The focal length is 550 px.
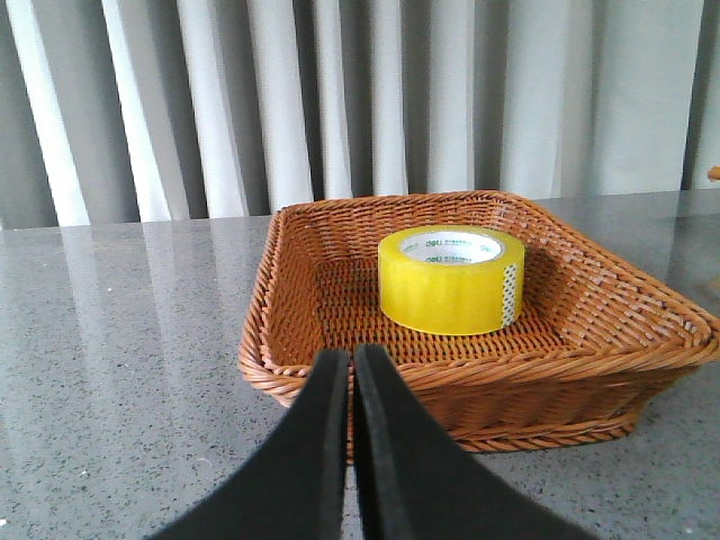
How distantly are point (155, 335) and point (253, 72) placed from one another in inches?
17.24

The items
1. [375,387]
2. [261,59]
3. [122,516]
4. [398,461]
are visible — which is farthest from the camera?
[261,59]

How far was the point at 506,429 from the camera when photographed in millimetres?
283

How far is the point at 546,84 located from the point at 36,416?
671mm

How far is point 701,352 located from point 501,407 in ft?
0.305

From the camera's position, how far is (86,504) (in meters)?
0.272

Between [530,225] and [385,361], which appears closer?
[385,361]

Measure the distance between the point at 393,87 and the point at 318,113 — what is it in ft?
0.356

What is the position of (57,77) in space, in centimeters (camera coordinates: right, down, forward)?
(-37.7, -20.9, 69.3)

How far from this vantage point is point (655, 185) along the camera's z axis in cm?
79.4

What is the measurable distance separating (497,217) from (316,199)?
1.077 feet

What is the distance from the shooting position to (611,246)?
0.598 m

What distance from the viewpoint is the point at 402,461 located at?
0.071 metres

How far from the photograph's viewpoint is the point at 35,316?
0.488 metres

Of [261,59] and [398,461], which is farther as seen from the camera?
[261,59]

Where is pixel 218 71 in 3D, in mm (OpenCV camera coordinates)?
(-182, -222, 711)

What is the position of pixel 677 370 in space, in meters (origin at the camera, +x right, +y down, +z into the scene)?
(0.144, 0.057, 0.253)

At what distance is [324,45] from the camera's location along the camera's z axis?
0.709 meters

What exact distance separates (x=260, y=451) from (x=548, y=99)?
0.749 m

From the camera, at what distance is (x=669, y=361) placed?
24.9 cm

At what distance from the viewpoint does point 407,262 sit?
0.397 meters

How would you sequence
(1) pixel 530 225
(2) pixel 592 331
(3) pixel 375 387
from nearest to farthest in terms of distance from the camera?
(3) pixel 375 387 → (2) pixel 592 331 → (1) pixel 530 225

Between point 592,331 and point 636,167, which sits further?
point 636,167
